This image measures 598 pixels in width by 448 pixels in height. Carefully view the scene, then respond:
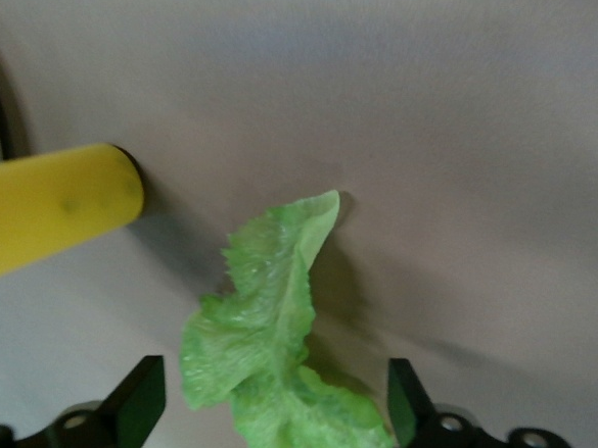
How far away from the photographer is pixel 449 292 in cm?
16.0

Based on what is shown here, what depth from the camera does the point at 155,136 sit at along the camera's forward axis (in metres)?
0.21

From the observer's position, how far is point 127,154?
0.22 metres

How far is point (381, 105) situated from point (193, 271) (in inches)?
5.69

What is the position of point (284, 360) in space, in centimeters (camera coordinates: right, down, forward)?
(-0.7, 6.6, 19.1)

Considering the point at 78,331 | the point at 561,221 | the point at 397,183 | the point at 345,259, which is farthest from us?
the point at 78,331

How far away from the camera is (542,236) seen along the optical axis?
0.14m

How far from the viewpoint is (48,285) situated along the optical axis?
12.83 inches

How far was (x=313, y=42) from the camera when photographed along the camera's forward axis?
150 millimetres

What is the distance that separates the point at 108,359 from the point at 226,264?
0.589 feet

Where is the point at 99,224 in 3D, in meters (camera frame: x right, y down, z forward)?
(-0.101, 0.000, 0.202)

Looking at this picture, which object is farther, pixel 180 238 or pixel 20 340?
pixel 20 340

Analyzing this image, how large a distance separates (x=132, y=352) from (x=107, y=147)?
0.16 metres

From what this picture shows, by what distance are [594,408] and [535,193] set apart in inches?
3.53

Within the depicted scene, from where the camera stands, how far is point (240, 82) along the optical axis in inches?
6.73

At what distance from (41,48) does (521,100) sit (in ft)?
0.81

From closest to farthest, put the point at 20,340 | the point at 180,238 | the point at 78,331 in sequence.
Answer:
the point at 180,238 < the point at 78,331 < the point at 20,340

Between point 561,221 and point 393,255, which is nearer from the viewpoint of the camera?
point 561,221

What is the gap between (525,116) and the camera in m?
0.13

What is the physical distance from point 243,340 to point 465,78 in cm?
15.4

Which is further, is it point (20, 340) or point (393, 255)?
point (20, 340)

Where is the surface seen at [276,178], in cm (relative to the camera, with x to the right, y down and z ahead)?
(-1.0, -2.1, 18.0)

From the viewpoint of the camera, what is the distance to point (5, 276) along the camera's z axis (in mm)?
358
